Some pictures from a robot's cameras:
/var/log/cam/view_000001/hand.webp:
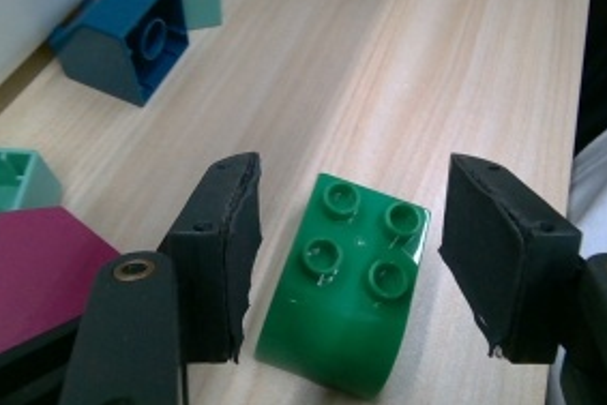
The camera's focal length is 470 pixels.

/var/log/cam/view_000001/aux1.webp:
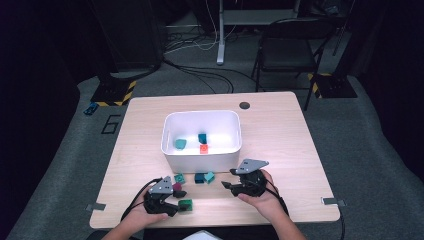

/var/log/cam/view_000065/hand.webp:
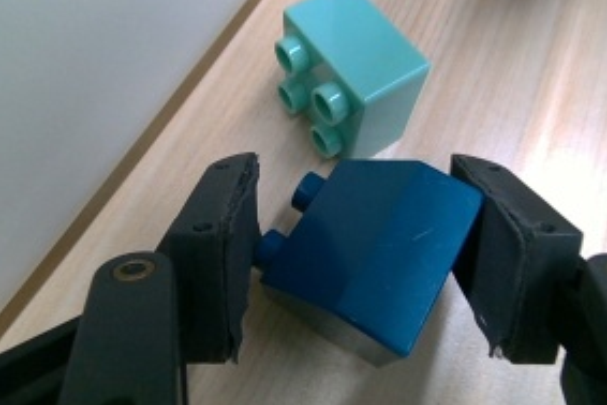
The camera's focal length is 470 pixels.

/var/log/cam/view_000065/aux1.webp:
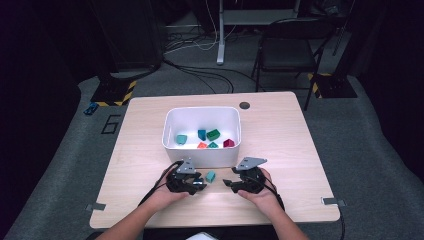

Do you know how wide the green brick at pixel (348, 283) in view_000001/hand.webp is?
0.031 m
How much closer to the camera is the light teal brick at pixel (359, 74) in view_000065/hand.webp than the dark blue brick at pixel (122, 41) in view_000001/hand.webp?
0.027 m
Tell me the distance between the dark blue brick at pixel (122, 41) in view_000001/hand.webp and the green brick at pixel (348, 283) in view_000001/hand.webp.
0.088 m
